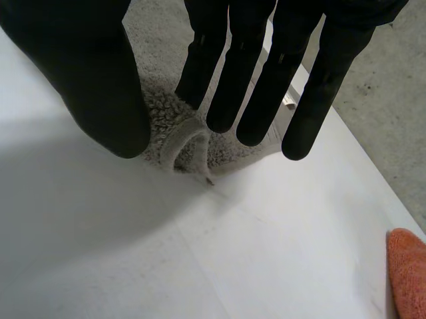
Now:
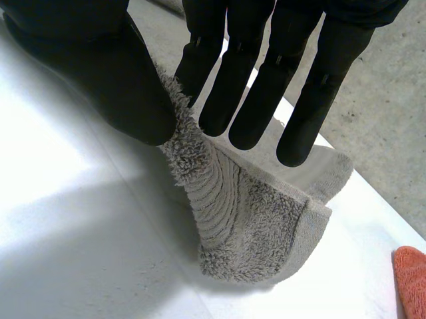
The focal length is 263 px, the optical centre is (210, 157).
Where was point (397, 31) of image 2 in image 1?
out of view
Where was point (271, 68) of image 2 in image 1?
moved
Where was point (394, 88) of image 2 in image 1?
[420, 62]
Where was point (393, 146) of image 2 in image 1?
[404, 125]
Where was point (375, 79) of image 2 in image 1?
[401, 50]
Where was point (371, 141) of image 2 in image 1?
[383, 118]
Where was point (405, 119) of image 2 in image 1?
[423, 98]
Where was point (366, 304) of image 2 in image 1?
[360, 284]
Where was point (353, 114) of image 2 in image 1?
[369, 87]
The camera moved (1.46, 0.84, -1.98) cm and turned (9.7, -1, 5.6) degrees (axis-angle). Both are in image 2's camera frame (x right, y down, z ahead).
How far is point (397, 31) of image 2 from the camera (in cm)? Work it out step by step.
In image 1: out of view, so can't triangulate
Depth ≈ 50.6 cm
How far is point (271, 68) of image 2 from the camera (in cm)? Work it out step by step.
In image 1: it moved, so can't triangulate
Depth ≈ 12.8 cm
